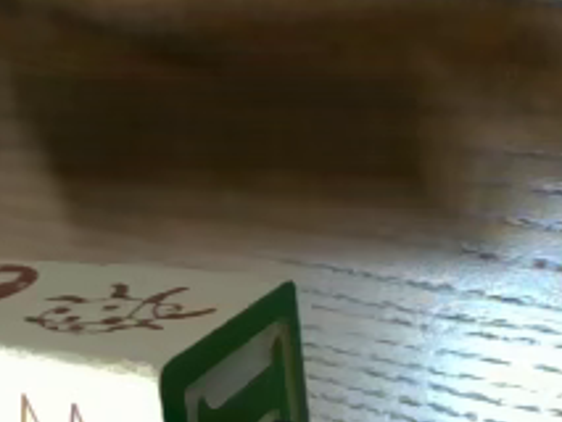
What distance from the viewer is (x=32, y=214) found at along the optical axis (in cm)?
18.6

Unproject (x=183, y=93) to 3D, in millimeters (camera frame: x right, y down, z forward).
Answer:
(-18, -22, 158)

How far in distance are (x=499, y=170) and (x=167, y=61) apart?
64 millimetres

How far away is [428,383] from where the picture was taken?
0.481 feet

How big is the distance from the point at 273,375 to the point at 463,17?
61 millimetres

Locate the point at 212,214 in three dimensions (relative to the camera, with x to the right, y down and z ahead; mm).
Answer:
(-13, 1, 161)

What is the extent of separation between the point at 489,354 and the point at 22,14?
11.3 cm

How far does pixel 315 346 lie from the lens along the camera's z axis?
15.7 cm

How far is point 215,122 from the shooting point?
0.156 meters

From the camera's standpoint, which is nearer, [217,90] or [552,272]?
[552,272]

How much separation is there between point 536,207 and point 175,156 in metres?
0.068

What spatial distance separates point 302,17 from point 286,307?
55 millimetres

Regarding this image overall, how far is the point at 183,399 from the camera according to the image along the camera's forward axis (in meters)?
0.091

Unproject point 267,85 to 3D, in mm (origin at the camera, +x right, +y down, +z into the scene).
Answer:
(-2, -22, 148)

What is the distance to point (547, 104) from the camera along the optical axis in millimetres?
125

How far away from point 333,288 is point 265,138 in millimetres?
29

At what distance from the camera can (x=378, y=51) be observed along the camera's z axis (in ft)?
0.446

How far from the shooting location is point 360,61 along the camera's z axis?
0.453 ft

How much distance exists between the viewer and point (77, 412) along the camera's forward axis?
0.093 metres
